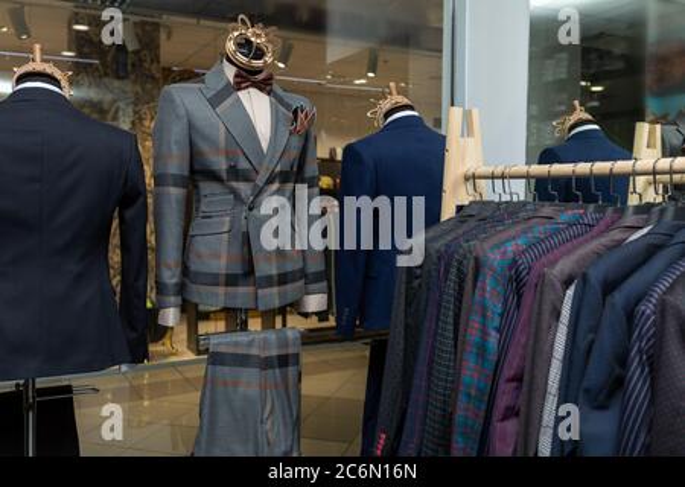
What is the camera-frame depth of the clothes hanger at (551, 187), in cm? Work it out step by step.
Edges: (554, 163), (555, 200)
Real size across the line of sight ≈ 9.5 cm
Size in the image = √((555 − 554)² + (200 − 163)²) = 37 px
Focal length ≈ 650 px
Distance = focal length × real size / size in the image = 650 × 9.5 / 37 = 166.9 cm
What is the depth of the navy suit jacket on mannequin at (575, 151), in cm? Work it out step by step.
Edges: (538, 158), (631, 158)
Real size across the line of sight ≈ 35.6 cm
Size in the image = 631 − 538 = 93 px
Distance = focal length × real size / size in the image = 650 × 35.6 / 93 = 248.8 cm
